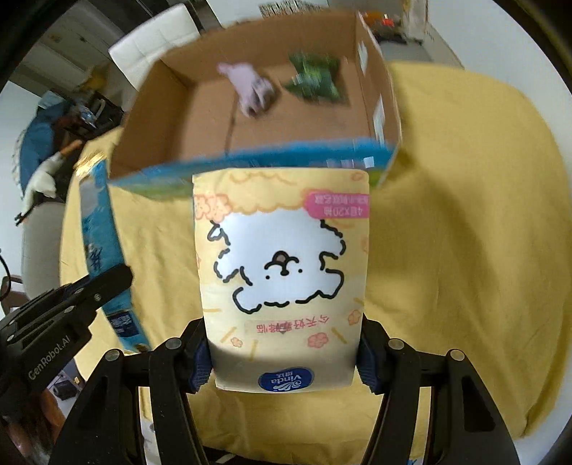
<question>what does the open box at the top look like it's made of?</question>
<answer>cardboard</answer>
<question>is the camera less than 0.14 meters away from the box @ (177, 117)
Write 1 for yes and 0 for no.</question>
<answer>0</answer>
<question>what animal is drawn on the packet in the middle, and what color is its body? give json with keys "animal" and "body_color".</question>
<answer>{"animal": "dog", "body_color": "white"}</answer>
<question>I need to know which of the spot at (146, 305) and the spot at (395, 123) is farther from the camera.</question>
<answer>the spot at (146, 305)</answer>
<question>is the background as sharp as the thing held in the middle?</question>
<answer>no, the background is blurrier than the packet in the middle.</answer>
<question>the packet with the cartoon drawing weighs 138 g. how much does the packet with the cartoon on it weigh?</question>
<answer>it weighs 138 g.</answer>
